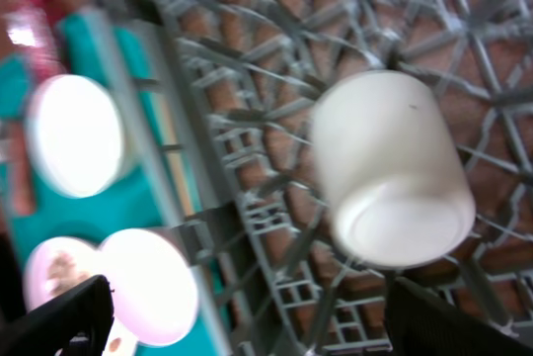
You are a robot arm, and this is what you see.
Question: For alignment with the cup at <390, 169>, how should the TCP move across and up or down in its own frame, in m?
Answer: right: 0.053 m and up: 0.024 m

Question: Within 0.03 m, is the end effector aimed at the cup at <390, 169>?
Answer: nope

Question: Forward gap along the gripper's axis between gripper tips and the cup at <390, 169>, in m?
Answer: 0.039 m

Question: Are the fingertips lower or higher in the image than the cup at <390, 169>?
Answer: lower

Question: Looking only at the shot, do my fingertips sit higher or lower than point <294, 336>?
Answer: higher

